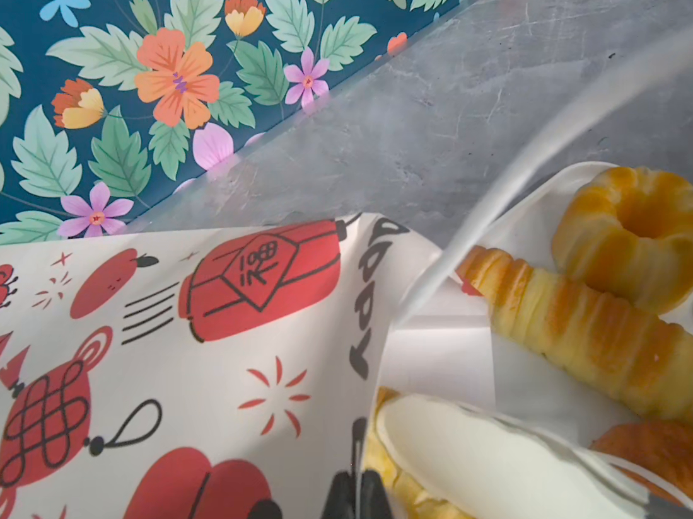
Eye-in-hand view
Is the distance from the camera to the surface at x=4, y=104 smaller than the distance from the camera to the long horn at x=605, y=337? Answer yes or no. no
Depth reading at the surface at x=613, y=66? It's about 376 millimetres away.
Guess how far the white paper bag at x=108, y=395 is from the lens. It's 158 millimetres away.
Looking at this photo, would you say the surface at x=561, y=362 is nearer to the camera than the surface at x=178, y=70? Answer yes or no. yes
